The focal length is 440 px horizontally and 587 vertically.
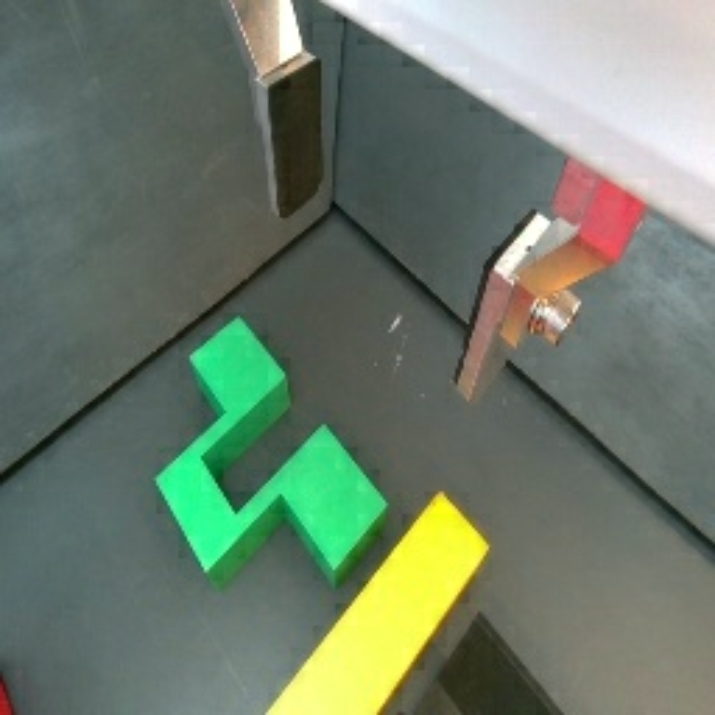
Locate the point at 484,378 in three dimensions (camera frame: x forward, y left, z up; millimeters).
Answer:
(134, -41, -4)

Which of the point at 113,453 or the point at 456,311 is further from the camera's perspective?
the point at 456,311

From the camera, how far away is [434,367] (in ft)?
1.175

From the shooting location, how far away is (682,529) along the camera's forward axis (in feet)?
0.971

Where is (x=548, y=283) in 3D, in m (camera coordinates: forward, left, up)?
(0.101, -0.046, 0.013)

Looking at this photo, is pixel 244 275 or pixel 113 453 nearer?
pixel 113 453

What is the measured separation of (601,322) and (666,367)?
0.150 ft

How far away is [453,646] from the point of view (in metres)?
0.262

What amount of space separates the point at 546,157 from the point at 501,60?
0.854 ft

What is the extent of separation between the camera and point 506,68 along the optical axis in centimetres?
6.4

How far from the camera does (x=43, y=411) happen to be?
1.033 ft

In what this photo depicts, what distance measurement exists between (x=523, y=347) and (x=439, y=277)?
83 millimetres

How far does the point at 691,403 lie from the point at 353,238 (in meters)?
0.287

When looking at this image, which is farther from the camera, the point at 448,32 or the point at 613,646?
the point at 613,646

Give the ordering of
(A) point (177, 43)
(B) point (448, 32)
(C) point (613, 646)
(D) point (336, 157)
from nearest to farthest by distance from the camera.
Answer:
(B) point (448, 32) < (C) point (613, 646) < (A) point (177, 43) < (D) point (336, 157)

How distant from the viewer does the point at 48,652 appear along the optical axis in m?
0.259

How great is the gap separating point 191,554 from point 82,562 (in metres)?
0.071

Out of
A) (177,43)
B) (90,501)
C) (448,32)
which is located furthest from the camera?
(177,43)

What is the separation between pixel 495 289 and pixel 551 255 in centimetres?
1.5

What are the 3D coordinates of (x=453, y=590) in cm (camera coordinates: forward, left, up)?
(24.2, -5.8, -9.6)

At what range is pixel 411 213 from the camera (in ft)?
1.261

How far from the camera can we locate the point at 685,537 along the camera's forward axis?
0.962ft

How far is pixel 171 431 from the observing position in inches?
12.94
